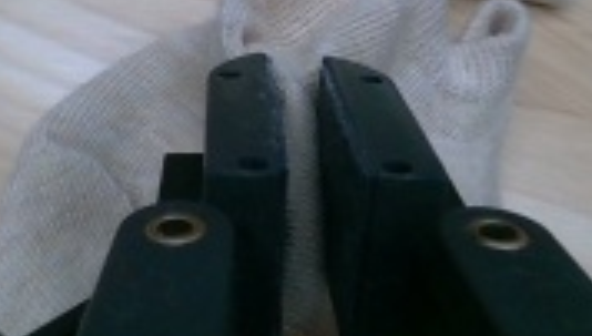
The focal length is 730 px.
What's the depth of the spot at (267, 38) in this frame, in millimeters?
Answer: 128 millimeters
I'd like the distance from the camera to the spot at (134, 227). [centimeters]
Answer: 7.1 centimeters
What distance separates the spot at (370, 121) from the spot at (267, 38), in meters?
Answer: 0.046 meters
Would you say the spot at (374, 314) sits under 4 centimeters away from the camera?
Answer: no
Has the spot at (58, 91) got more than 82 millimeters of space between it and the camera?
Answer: yes
